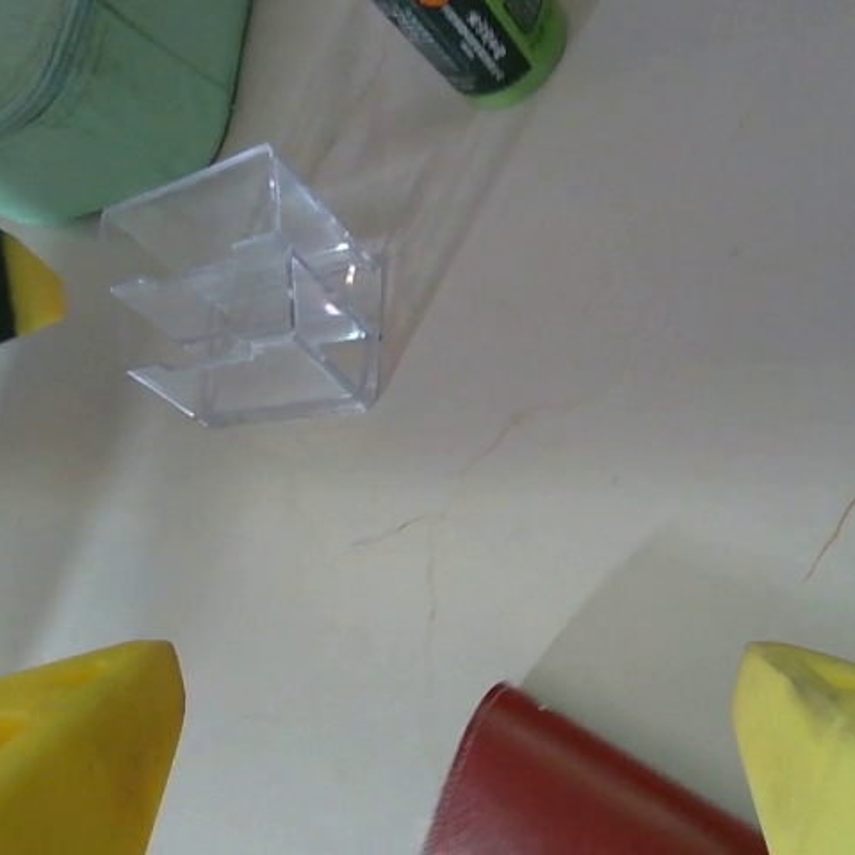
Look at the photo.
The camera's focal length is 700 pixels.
In a straight line, how far is the bottle at (494, 48) from the fingertips? A rough figure will do. Distance is 22cm.
